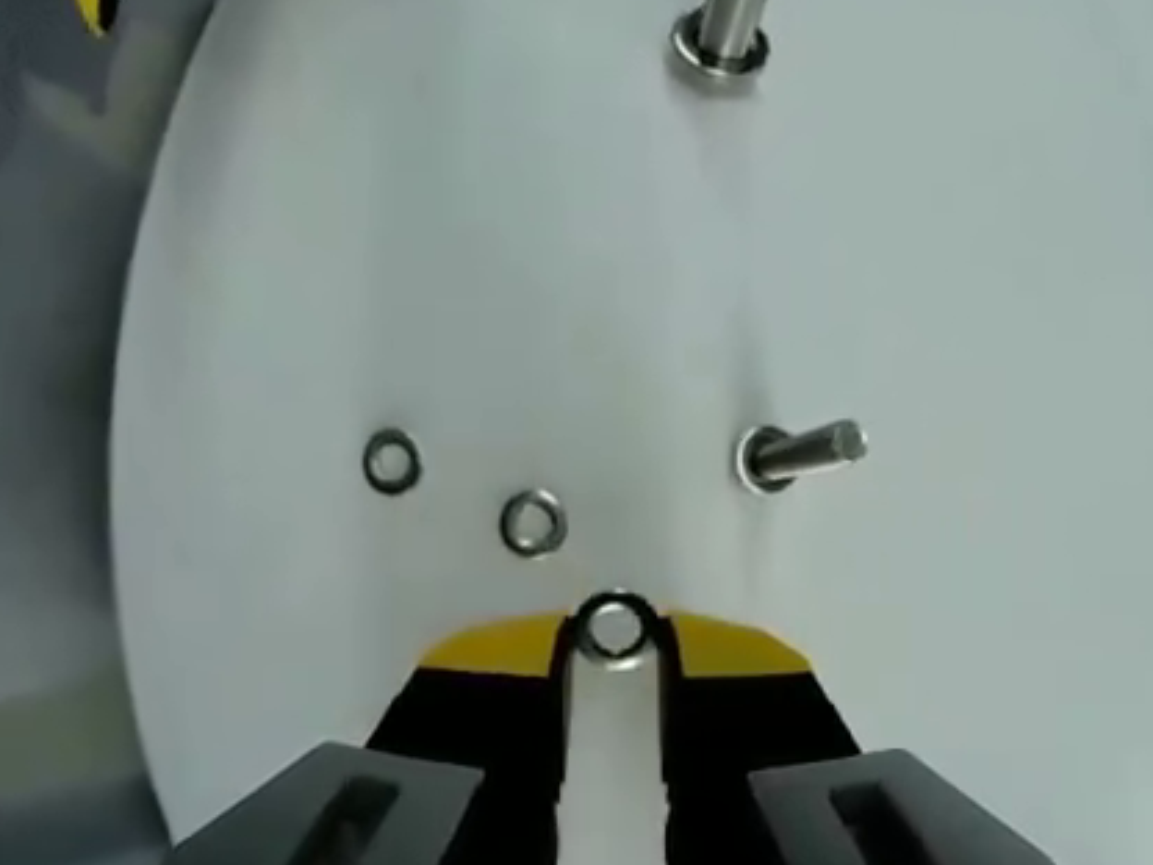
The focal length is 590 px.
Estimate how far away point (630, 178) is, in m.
0.188
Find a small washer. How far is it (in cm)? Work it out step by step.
Pixel: (533, 544)
Endpoints: (522, 491), (544, 557)
Size in the image = √((544 - 522)² + (557 - 491)²) = 70 px
Physical size ≈ 2.0 cm
Distance from the camera = focal length × physical size / size in the image = 590 × 2.0 / 70 = 16.9 cm
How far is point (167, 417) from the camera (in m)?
0.167
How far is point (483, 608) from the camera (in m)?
0.156
